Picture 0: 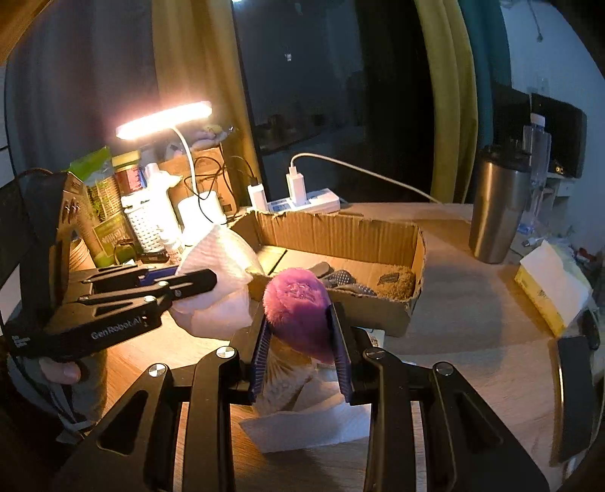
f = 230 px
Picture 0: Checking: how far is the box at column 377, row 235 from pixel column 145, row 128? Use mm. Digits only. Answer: 374
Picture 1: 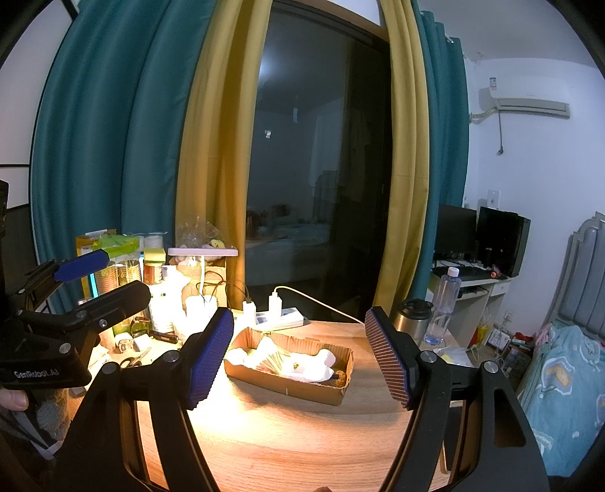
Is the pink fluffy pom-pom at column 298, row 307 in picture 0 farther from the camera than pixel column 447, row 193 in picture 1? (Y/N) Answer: N
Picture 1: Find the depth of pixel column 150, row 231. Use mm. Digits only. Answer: 711
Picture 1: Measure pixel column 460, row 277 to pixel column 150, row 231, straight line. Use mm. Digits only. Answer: 1531
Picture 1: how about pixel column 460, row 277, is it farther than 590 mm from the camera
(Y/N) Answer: Y
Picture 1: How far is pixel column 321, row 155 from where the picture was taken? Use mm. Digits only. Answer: 1097
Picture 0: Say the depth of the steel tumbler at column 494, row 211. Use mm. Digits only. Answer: 227
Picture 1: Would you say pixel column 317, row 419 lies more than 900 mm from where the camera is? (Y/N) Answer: N
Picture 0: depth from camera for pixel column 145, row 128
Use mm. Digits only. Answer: 261
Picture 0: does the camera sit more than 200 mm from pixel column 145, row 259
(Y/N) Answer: Y
